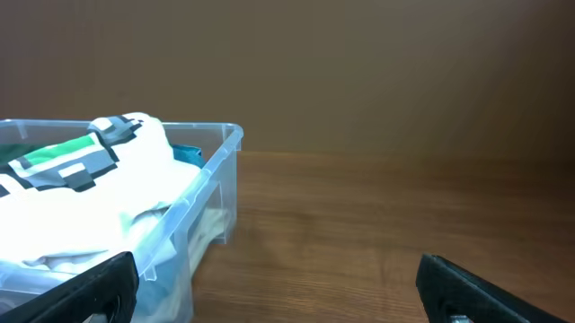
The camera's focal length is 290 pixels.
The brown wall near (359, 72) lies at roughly 55 centimeters from the camera.
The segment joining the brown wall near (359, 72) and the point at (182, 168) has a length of 38 centimeters.
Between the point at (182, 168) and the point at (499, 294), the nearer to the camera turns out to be the point at (499, 294).
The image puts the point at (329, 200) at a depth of 47 centimeters.
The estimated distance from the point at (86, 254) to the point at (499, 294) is 24 centimeters.
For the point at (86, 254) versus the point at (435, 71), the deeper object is the point at (435, 71).
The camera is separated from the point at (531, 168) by 55 centimeters.
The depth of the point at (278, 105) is 60 centimeters.
